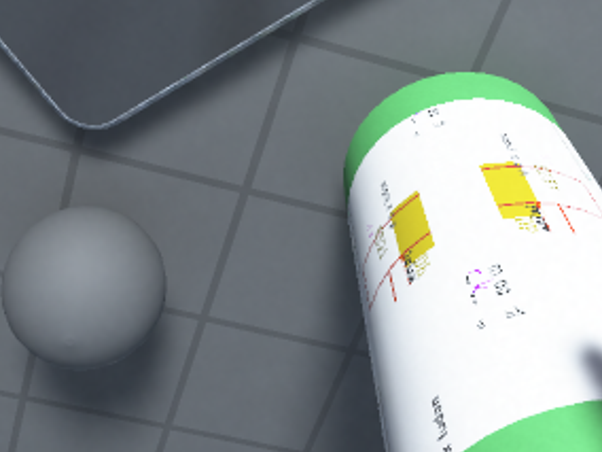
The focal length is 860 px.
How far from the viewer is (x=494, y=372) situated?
130 millimetres

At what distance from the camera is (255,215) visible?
0.228 m

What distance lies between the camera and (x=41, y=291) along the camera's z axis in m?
0.195

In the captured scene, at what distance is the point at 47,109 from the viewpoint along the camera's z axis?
0.683 ft

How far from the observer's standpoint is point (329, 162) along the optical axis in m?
0.220
